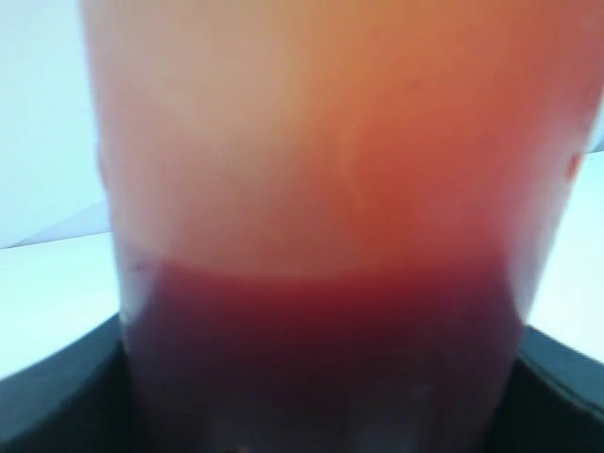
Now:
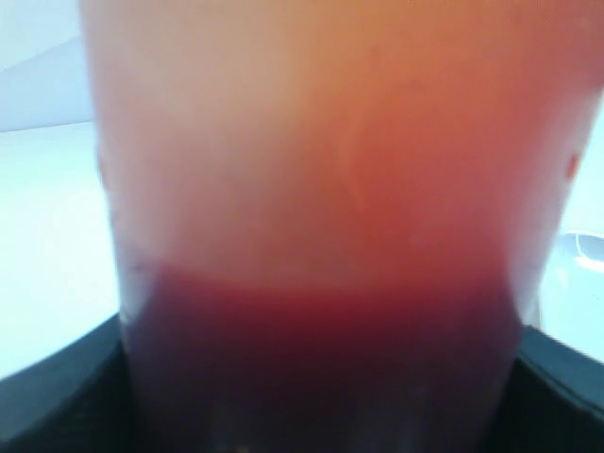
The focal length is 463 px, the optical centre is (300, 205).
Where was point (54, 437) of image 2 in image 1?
on the gripper
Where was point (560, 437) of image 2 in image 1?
on the gripper
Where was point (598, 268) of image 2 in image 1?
out of view
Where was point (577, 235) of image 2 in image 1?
out of view
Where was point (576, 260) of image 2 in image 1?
out of view
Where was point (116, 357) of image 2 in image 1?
on the gripper
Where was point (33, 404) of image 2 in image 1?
on the gripper
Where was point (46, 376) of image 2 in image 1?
on the gripper
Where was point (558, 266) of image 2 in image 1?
out of view
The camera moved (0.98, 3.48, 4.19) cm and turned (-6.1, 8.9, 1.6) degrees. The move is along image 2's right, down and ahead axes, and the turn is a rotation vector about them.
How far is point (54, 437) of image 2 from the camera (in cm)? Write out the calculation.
Same point in image 1: it moves with the camera, so can't triangulate
Depth ≈ 6.1 cm
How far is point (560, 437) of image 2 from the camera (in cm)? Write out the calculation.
Same point in image 1: it moves with the camera, so can't triangulate
Depth ≈ 6.9 cm
